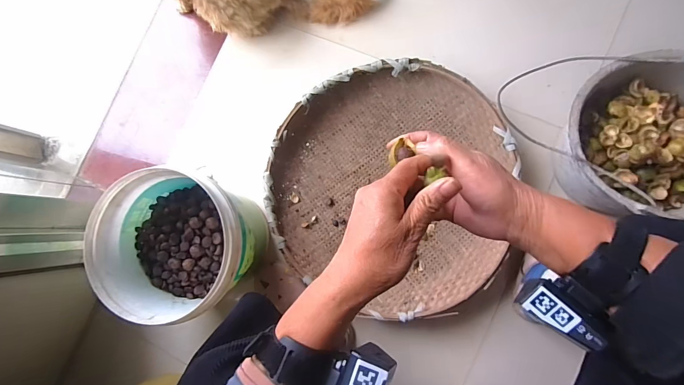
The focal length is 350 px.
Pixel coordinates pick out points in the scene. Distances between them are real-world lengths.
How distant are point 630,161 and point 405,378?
58.1cm

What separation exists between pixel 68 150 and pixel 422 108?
89.3 centimetres

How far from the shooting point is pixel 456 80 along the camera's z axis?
68.4 cm

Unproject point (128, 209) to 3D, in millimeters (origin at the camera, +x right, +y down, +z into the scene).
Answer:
(-392, 31, 637)

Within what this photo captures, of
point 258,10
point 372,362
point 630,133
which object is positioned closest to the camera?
point 372,362

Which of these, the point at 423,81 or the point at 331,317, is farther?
the point at 423,81

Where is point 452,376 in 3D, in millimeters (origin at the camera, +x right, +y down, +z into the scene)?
(227, 377, 714)

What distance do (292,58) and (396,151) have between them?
602 mm

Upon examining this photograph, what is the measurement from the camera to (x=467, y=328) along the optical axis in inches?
27.65

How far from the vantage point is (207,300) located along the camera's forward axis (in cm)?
54.0

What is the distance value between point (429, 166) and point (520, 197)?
0.083m

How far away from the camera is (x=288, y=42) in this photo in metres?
0.840

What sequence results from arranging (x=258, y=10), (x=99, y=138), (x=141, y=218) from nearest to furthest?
1. (x=141, y=218)
2. (x=258, y=10)
3. (x=99, y=138)

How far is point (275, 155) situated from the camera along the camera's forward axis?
72.5cm

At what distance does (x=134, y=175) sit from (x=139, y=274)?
0.210 m

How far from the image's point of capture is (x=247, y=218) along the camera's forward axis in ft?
2.277

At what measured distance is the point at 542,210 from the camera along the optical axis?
11.50 inches

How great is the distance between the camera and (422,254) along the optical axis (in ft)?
2.369

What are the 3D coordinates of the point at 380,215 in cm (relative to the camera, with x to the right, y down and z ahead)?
(2.9, 1.7, 26.4)

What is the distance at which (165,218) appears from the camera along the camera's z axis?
0.675m

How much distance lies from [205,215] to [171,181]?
3.94 inches

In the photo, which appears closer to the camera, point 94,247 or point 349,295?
point 349,295

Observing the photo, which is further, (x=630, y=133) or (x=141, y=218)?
(x=141, y=218)
